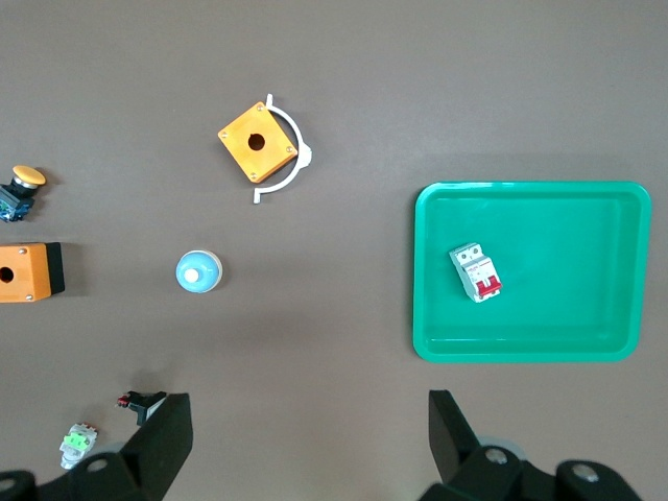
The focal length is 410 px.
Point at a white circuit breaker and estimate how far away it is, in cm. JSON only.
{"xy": [476, 270], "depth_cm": 53.4}
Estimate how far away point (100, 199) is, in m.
0.59
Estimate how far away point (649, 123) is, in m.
0.57
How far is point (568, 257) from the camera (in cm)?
59.6
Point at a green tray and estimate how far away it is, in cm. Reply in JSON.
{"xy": [565, 244], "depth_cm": 59.3}
